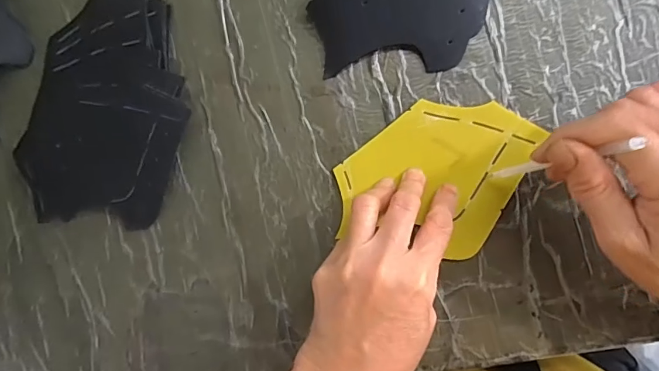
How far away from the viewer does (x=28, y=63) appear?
0.357 m

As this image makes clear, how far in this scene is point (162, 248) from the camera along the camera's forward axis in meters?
0.342

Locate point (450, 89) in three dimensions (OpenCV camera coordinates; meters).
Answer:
(0.084, -0.067, 0.303)

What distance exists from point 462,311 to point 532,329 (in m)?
0.047

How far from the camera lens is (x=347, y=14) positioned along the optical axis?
1.000 feet

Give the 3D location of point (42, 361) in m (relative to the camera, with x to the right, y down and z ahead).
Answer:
(-0.238, 0.146, 0.361)

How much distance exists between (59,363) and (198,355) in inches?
4.82

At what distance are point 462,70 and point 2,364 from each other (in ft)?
1.441

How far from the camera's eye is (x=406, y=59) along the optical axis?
0.308 metres

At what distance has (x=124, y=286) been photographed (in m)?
0.347

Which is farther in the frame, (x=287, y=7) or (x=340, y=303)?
(x=287, y=7)

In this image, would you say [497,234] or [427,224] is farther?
[497,234]

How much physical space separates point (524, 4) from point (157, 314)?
1.150 feet

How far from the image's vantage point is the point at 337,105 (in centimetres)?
31.7

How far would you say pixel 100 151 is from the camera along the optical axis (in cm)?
32.7

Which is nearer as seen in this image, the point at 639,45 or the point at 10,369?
the point at 639,45

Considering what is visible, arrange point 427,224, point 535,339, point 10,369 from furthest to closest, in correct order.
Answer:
point 10,369
point 535,339
point 427,224

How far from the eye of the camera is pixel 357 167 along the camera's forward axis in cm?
31.2

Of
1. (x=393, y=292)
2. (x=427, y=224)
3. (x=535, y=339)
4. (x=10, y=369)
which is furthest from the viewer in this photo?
(x=10, y=369)

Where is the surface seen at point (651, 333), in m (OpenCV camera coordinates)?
(0.209, 0.096, 0.283)

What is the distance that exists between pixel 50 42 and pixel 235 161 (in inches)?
6.94

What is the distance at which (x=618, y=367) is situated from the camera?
15.27 inches

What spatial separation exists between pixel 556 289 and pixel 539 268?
17 mm
